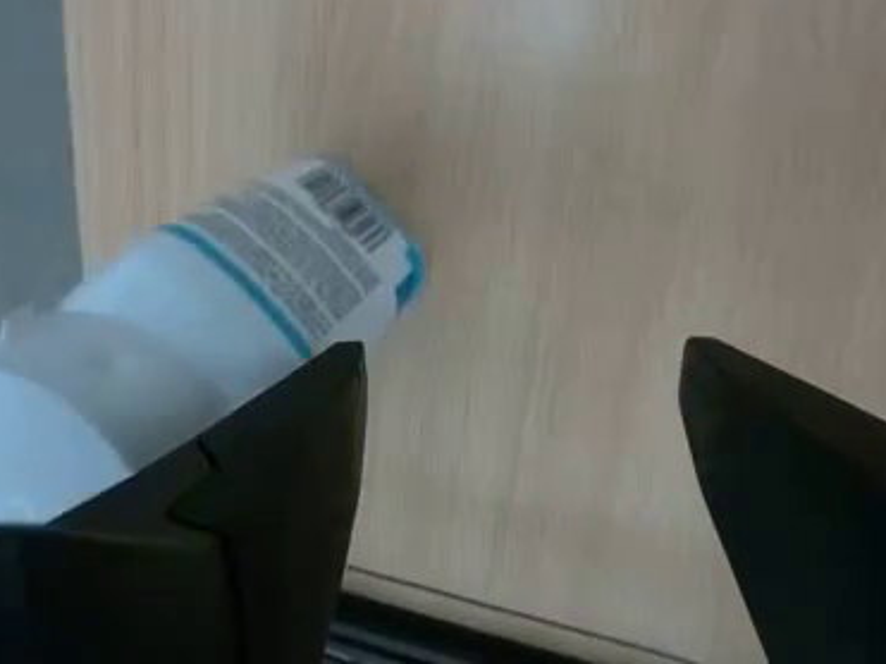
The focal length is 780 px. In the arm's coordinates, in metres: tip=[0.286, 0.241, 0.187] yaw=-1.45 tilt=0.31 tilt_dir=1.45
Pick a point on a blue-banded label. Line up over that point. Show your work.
Blue-banded label: at (297, 259)
Where the gripper would land: (575, 277)
Gap right in the image ≈ -0.042 m
Gap up in the image ≈ 0.010 m
Image right, in the arm's axes = (cos(yaw), sin(yaw)) = (cos(-1.45), sin(-1.45)) = (0.121, -0.993)
Image up, in the arm's axes = (-sin(yaw), cos(yaw)) = (0.993, 0.121)
Move = gap right · image right + gap up · image up = -0.042 · (0.121, -0.993) + 0.010 · (0.993, 0.121) = (0.005, 0.043) m
New position = tip + move = (0.286, 0.241) + (0.005, 0.043) = (0.291, 0.284) m
Distance to move = √(0.005² + 0.043²) = 0.043 m
Lined up before moving (within 0.02 m)? 0.043 ≥ 0.02, so no
